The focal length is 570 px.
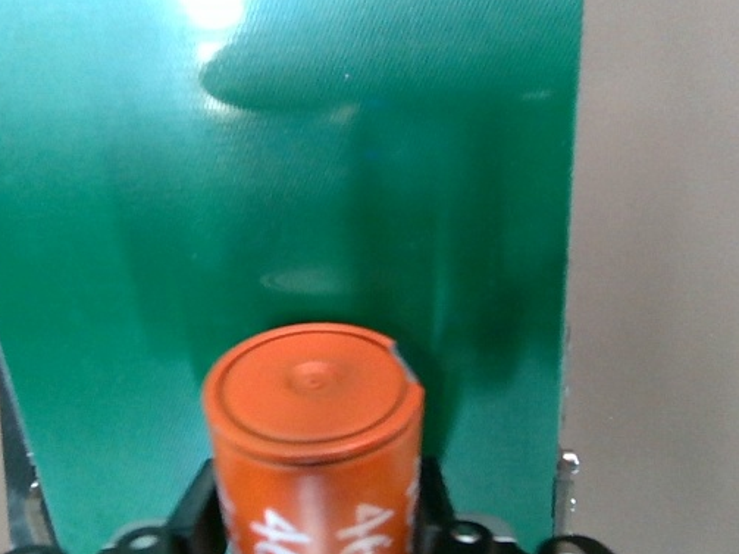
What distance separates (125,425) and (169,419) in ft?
0.042

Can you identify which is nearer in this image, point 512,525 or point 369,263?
point 369,263

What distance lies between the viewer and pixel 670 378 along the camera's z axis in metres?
0.233

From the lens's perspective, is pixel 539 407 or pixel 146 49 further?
pixel 539 407

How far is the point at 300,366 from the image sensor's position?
0.402ft

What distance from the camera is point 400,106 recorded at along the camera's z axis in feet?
0.416

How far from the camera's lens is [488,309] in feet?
0.470

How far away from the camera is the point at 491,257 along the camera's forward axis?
138 millimetres

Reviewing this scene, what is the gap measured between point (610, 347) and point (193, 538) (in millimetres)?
172

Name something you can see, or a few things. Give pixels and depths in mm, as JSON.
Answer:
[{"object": "orange cylinder", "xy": [313, 478], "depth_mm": 101}]

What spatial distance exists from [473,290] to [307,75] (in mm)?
64

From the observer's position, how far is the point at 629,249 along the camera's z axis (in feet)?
0.701

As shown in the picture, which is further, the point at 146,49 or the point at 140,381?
the point at 140,381

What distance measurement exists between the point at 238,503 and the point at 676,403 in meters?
0.198

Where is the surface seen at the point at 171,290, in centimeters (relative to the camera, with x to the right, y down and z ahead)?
(-5.1, 0.3, 14.4)

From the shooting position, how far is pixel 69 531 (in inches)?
6.69

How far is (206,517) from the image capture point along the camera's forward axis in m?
0.132

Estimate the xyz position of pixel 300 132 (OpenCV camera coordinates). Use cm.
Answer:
(-1.6, -3.3, 12.9)
